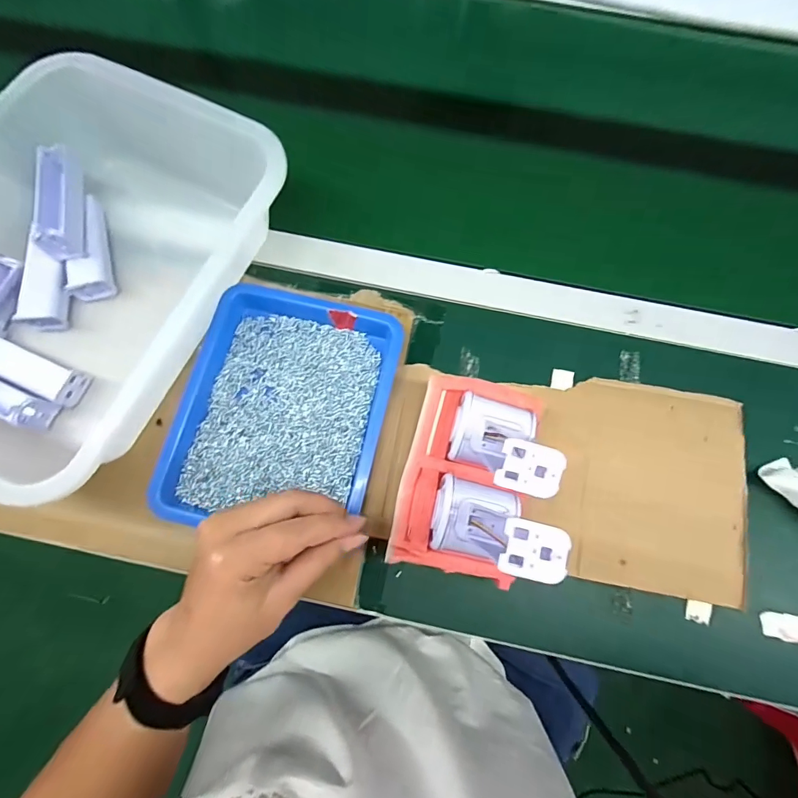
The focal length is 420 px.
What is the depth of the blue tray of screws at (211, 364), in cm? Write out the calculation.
Endpoints: (256, 283), (191, 525)
Actual size ≈ 22.5 cm
Apparent size = √((256 − 191)² + (525 − 283)²) = 251 px
Distance from the camera = focal length × actual size ÷ apparent size = 420 × 22.5 ÷ 251 = 37.6 cm
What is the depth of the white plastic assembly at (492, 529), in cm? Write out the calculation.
Endpoints: (433, 509), (569, 554)
Actual size ≈ 8.8 cm
Apparent size = √((569 − 433)² + (554 − 509)²) = 143 px
Distance from the camera = focal length × actual size ÷ apparent size = 420 × 8.8 ÷ 143 = 25.8 cm
